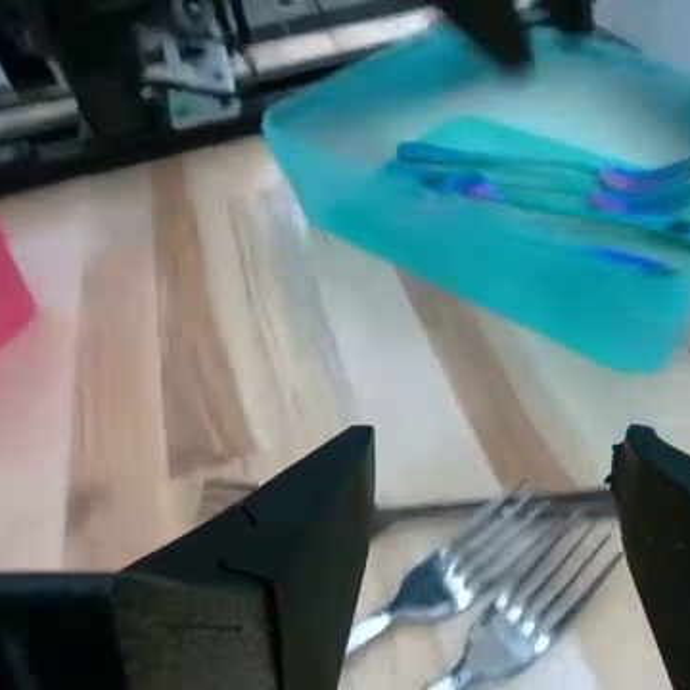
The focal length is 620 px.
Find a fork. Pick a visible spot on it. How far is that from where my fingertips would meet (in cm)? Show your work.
Where the fingertips would meet: at (494, 454), depth ≈ 10.9 cm
Fork: at (455, 575), depth ≈ 23.3 cm
Forward = object depth - fingertip depth = 23.3 - 10.9 = 12.4 cm
Right of the fingertips ≈ -0.2 cm
Down from the fingertips ≈ 6.7 cm
Distance = sqrt(forward^2 + right^2 + down^2) = sqrt(12.4^2 + (-0.2)^2 + 6.7^2) = 14.1 cm
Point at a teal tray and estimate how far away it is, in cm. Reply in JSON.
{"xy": [604, 108], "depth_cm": 41.7}
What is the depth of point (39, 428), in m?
0.297
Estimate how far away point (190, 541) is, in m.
0.067
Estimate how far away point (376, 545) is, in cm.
24.4
